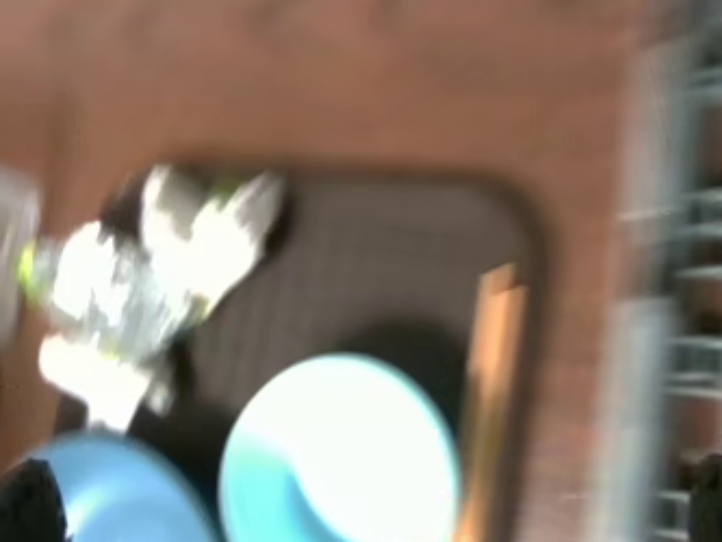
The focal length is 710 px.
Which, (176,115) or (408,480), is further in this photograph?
(176,115)

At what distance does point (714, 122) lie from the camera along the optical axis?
323 millimetres

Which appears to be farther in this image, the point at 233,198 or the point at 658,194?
the point at 233,198

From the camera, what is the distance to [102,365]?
403 mm

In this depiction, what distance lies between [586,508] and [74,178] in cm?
40.8

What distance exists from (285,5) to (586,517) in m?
0.35

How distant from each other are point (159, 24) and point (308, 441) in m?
0.32

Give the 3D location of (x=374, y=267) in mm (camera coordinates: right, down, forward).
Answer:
(7, -2, 397)

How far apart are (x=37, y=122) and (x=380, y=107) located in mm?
295

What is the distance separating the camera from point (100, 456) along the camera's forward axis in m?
0.41

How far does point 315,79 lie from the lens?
0.44 m

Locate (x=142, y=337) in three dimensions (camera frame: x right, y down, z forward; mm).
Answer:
(-129, 39, 415)

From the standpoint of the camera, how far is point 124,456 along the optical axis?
1.329 feet

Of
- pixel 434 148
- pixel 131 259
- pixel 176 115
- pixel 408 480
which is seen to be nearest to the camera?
pixel 408 480

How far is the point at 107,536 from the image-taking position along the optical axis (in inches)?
17.02

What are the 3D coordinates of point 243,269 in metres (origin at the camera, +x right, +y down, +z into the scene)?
(-0.065, -0.001, 0.391)

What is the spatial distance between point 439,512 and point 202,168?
0.863 feet

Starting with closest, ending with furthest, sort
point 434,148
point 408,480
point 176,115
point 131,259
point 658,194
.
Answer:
point 658,194 → point 408,480 → point 434,148 → point 131,259 → point 176,115

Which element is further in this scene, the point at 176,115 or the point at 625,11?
the point at 176,115

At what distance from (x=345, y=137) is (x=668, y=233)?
212mm

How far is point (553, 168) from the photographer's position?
36.4cm

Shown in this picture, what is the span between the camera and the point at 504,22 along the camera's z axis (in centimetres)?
39.0

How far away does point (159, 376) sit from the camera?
41.8 centimetres
